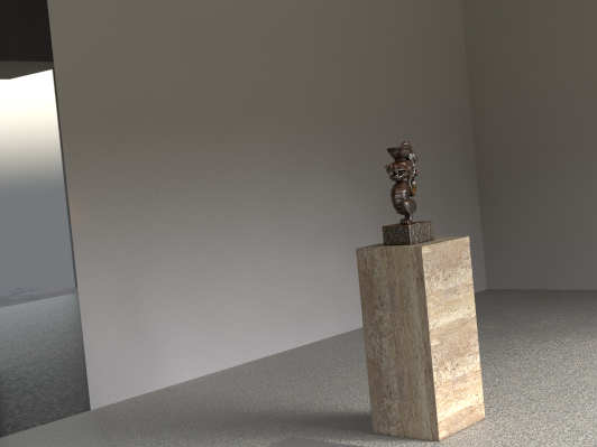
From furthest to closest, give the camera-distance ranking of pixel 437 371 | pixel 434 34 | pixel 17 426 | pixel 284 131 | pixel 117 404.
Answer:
pixel 434 34
pixel 284 131
pixel 117 404
pixel 17 426
pixel 437 371

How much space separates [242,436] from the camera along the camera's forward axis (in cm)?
386

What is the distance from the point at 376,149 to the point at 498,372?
7.18ft

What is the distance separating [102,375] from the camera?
462cm

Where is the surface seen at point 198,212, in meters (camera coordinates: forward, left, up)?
(5.13, 0.52, 0.06)

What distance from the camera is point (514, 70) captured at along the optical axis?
7032 mm

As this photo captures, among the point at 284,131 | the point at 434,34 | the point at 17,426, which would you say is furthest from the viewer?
the point at 434,34

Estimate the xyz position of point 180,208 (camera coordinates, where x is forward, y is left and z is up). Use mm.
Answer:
(5038, 600, 74)

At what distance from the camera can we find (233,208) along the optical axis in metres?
5.34

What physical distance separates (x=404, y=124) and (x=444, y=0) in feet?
3.57

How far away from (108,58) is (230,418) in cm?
181

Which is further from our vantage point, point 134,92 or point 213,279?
point 213,279

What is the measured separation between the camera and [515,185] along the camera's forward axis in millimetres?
7117

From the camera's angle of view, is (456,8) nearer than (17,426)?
No

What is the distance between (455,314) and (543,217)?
3575 mm

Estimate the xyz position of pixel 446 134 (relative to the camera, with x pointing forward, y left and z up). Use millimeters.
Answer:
(7009, -1038, 624)

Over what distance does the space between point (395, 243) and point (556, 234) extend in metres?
3.62

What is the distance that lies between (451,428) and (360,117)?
3007 millimetres

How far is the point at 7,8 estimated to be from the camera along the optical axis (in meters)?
4.30

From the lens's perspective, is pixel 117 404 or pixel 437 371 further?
pixel 117 404

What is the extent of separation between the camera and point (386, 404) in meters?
3.66

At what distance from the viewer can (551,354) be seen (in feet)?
15.8

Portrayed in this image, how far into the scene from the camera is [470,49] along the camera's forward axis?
7.24 m
